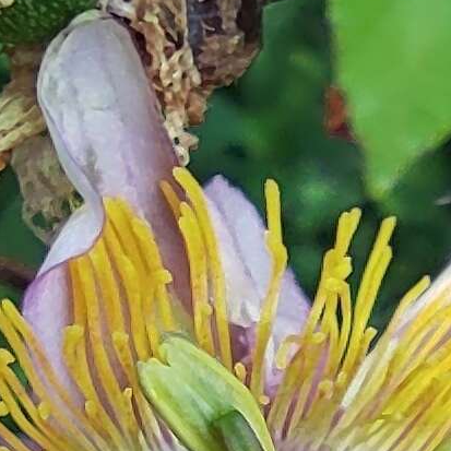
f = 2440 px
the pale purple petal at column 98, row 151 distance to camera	11.7 cm
